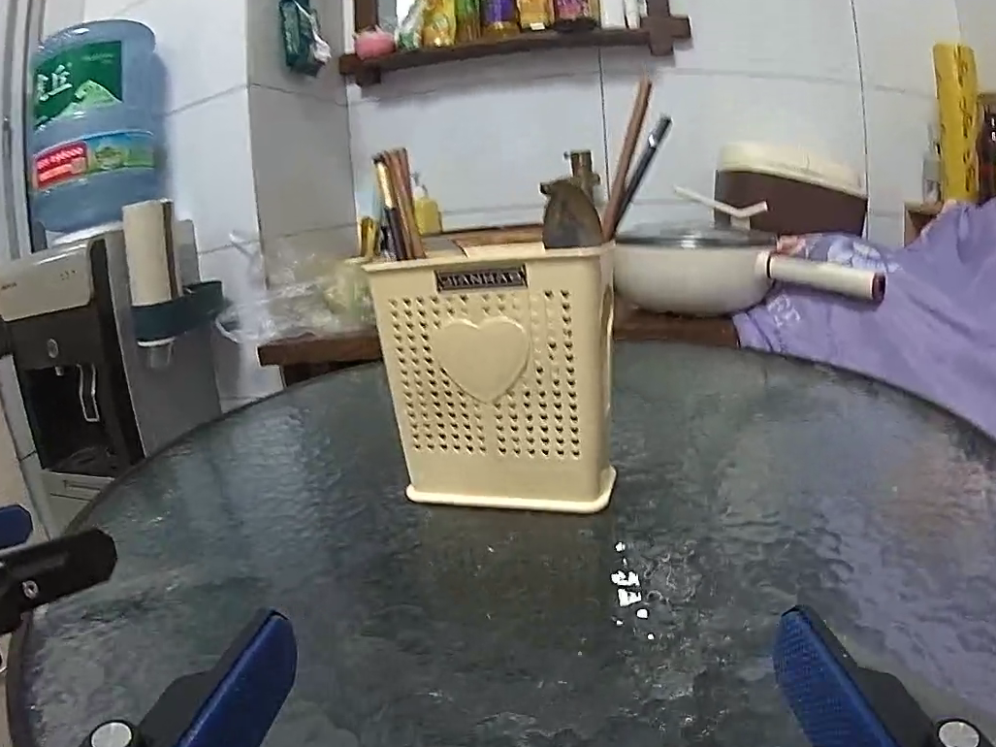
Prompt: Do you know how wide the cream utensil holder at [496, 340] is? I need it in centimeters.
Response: 13.6 cm

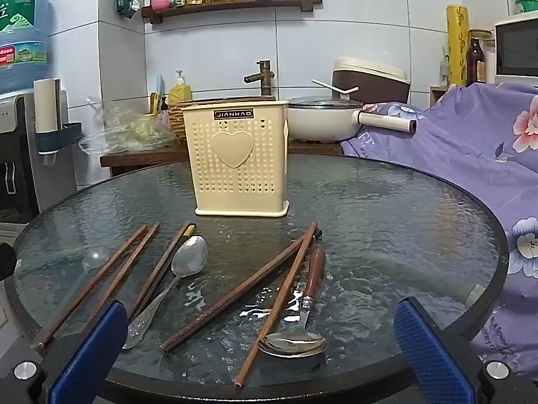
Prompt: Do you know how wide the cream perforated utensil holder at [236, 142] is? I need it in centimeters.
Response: 13.5 cm

